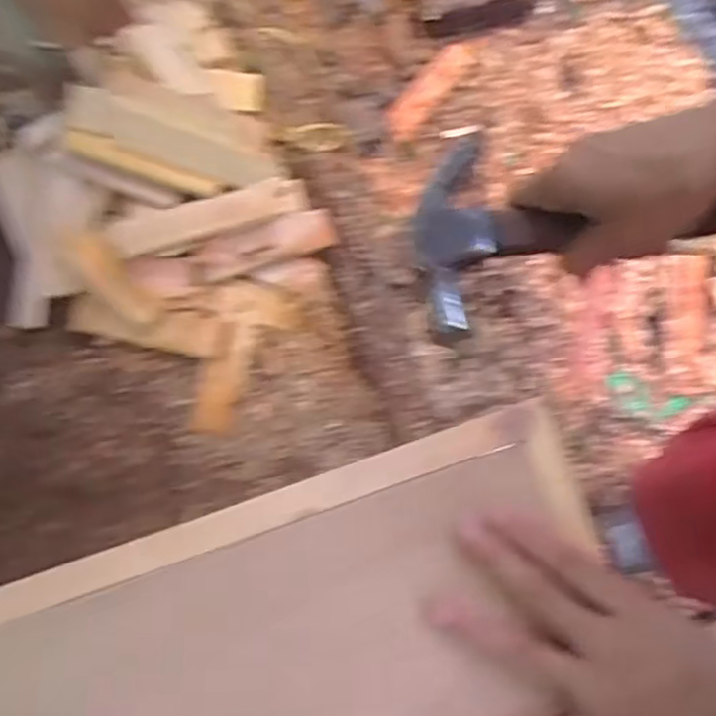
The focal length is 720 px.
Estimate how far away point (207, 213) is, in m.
1.305
